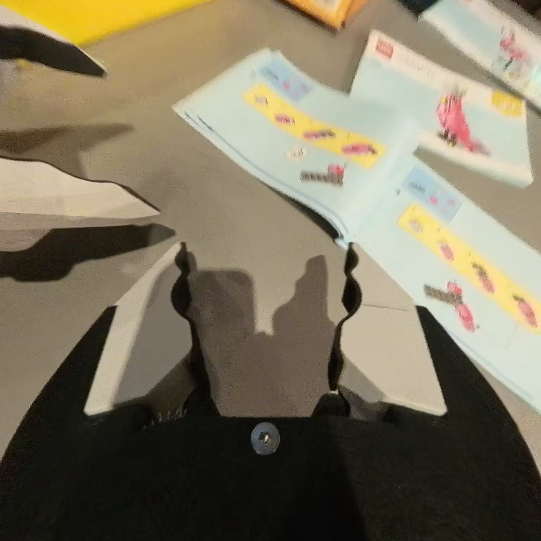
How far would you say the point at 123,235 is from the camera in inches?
6.99

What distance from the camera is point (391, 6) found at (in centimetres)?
30.9

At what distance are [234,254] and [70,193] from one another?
0.104 meters

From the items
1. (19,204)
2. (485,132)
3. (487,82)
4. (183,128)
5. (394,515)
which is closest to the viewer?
(394,515)

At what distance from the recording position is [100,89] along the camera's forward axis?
209 millimetres

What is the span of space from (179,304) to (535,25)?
0.595m

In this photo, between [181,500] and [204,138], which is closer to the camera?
[181,500]

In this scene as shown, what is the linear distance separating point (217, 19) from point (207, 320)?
309 millimetres

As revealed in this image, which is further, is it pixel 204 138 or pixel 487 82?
pixel 487 82

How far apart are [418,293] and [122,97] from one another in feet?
0.970

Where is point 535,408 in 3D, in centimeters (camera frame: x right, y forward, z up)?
(19.1, 18.7, -9.9)

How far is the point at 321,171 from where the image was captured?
0.651 ft

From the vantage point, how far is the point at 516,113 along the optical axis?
0.281 meters

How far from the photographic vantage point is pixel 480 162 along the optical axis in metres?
0.249

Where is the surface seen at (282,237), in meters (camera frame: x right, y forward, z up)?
(0.009, 0.196, 0.026)

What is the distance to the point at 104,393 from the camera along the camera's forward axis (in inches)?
2.46

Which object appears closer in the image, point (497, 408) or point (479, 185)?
point (497, 408)

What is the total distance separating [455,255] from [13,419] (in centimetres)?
32.2

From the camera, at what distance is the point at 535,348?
201 mm

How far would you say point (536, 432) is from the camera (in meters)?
0.182

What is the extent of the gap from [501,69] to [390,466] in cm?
45.6

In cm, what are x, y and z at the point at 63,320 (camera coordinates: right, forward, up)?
(-13.0, 15.7, -3.1)

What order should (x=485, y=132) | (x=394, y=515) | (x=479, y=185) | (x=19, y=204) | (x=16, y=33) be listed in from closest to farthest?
(x=394, y=515), (x=19, y=204), (x=16, y=33), (x=479, y=185), (x=485, y=132)
